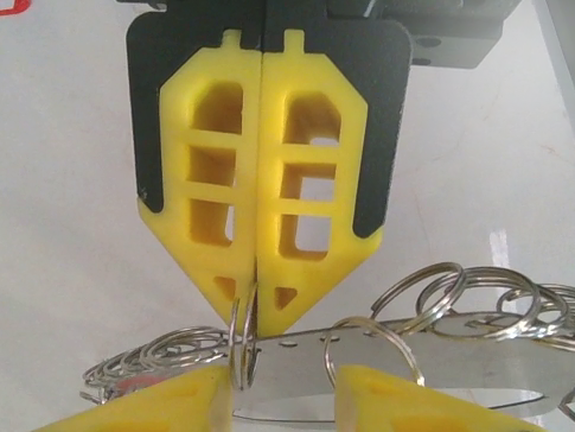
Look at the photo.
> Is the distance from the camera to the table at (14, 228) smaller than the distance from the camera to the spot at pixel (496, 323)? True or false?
False.
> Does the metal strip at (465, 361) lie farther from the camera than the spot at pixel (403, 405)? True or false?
True.
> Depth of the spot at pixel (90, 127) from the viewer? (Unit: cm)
30.2 centimetres.
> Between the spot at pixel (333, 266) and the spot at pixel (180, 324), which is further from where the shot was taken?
The spot at pixel (180, 324).
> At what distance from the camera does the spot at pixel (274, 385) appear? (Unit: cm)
11.3 centimetres.
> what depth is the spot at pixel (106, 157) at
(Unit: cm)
28.9 centimetres.
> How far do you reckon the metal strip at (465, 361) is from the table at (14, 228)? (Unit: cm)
26.1 centimetres.
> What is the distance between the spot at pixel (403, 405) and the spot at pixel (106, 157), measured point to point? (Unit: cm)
26.2 centimetres.
